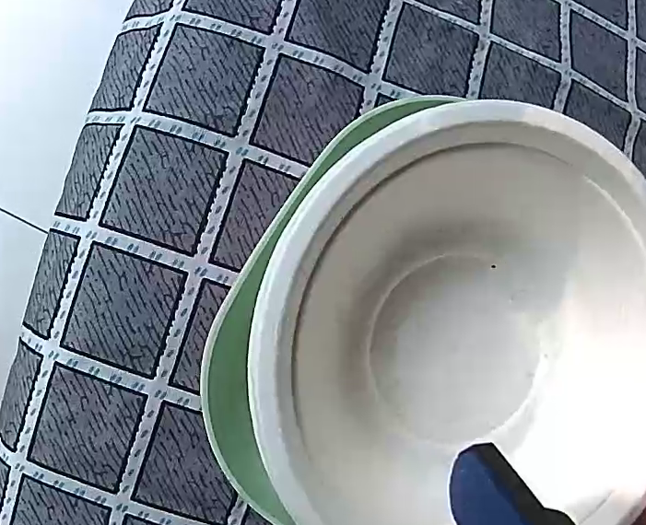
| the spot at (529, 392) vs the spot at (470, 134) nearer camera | The spot at (470, 134). |
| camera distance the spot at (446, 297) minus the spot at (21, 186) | -54.9cm. |
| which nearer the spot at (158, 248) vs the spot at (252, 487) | The spot at (252, 487). |
